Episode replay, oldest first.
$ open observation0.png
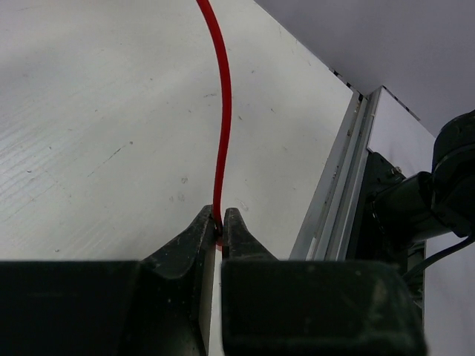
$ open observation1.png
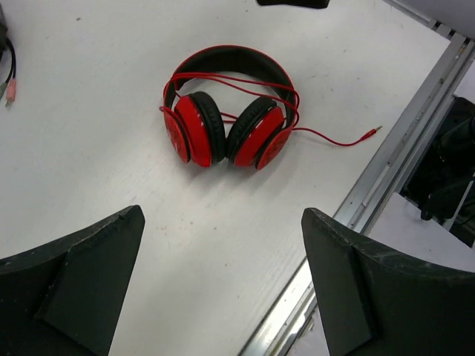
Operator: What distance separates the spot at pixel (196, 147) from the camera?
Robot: roughly 31.6 centimeters
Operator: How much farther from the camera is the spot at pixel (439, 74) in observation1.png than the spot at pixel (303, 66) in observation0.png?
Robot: 7.5 centimeters
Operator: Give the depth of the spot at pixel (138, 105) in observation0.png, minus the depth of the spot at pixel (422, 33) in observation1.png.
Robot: -26.2 centimeters
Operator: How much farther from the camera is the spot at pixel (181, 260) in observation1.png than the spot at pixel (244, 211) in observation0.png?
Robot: 10.3 centimeters
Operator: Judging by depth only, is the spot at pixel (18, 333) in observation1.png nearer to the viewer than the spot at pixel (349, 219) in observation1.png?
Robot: yes
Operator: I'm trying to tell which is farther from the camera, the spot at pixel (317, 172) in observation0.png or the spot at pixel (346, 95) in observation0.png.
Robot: the spot at pixel (346, 95) in observation0.png
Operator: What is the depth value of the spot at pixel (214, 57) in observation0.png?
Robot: roughly 31.6 centimeters
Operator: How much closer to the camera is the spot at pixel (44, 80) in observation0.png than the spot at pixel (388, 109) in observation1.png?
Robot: 23.5 centimeters
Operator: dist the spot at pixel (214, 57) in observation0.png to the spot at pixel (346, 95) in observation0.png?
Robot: roughly 22.3 centimeters
